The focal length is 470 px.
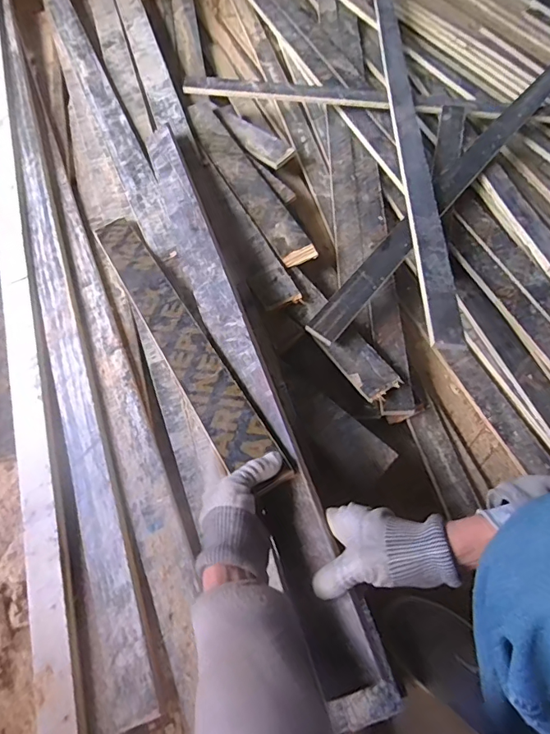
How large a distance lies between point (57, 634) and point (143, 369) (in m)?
0.377

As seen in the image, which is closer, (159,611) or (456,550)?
(456,550)

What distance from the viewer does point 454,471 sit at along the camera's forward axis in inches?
28.18

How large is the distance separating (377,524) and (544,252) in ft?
2.130

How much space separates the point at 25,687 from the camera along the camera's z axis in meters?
0.598

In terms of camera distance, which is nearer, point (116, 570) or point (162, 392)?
point (116, 570)

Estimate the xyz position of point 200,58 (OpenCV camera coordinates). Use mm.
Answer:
(-193, -803, 1212)

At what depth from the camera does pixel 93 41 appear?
1165 millimetres

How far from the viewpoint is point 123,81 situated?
43.09 inches

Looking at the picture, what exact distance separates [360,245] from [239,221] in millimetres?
241

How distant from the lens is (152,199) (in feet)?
2.861

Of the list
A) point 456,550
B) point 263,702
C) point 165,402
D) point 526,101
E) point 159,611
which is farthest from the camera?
point 526,101

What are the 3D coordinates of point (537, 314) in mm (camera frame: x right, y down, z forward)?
(449, -91, 797)

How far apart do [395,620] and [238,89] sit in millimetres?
1049

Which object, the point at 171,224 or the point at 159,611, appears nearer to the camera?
the point at 159,611

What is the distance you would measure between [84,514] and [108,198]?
600 mm

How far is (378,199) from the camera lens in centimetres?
95.9

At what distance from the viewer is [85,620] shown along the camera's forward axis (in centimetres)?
59.8

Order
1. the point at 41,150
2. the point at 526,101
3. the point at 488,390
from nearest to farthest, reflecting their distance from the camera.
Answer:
the point at 488,390, the point at 41,150, the point at 526,101

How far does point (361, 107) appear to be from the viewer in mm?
1034

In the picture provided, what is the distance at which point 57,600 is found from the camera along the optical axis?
23.69 inches

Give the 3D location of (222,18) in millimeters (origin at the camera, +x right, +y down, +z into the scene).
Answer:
(-156, -1028, 1374)

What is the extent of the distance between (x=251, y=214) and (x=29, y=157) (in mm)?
479
